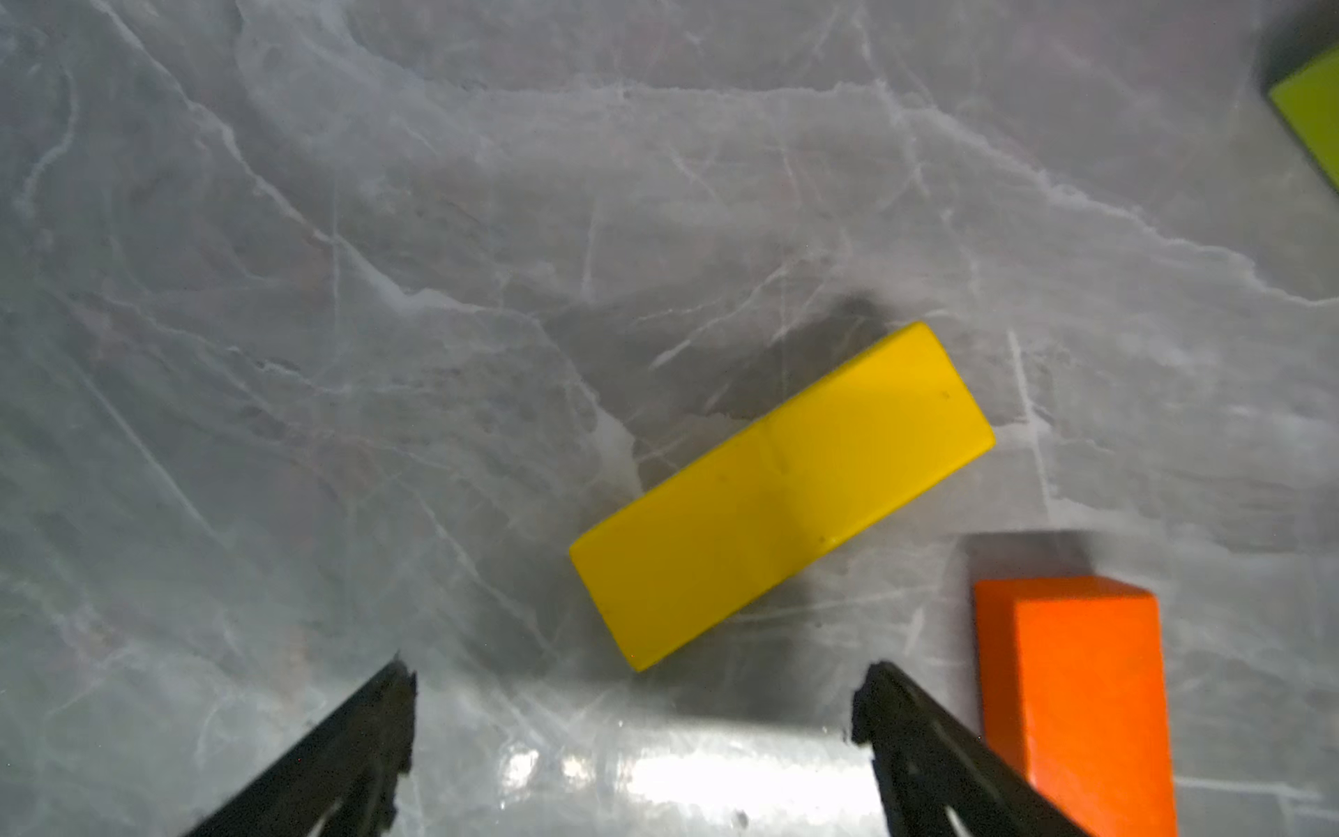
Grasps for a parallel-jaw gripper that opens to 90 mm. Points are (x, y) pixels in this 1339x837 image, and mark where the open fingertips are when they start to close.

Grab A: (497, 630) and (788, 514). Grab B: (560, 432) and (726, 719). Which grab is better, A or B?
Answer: B

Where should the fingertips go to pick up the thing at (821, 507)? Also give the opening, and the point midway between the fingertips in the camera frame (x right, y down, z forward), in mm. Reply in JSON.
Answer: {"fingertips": [[709, 390], [829, 594]], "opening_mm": 53, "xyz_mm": [29, 16, 112]}

